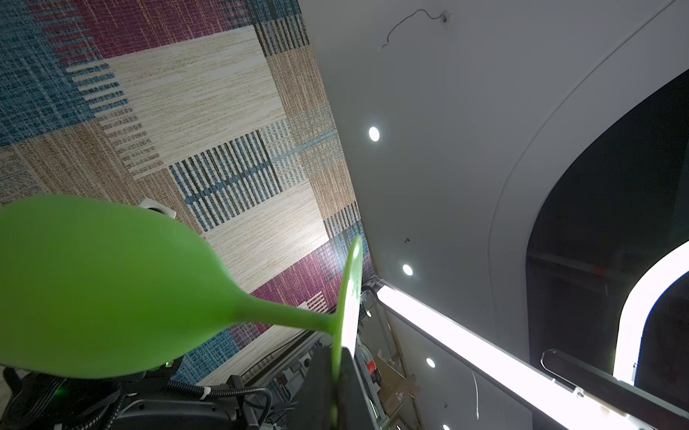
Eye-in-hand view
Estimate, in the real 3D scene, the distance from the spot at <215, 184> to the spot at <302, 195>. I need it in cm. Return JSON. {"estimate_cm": 22.7}
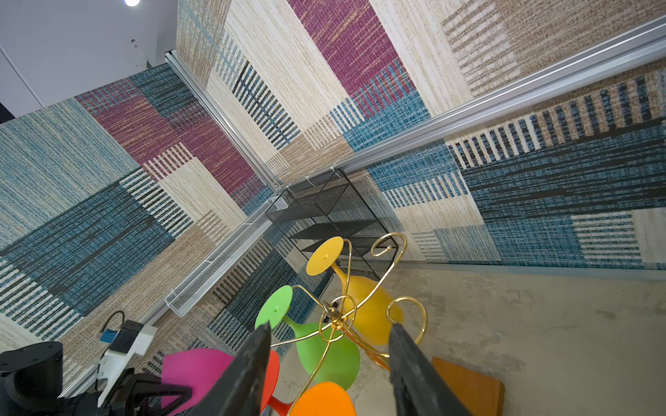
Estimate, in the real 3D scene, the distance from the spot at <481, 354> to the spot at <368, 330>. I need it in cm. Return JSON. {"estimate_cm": 25.1}
